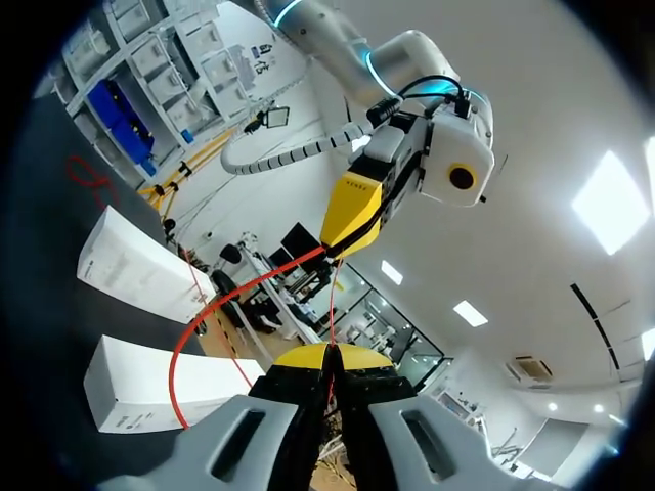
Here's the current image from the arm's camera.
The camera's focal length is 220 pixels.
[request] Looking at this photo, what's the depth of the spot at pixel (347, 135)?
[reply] That's 13 cm.
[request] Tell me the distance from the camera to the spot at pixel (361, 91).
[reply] 27 cm, roughly.
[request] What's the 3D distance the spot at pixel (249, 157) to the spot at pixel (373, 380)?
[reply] Best guess: 277 cm.
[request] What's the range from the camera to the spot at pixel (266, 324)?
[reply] It's roughly 287 cm from the lens.
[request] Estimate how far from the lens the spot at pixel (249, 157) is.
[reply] The depth is 234 cm.
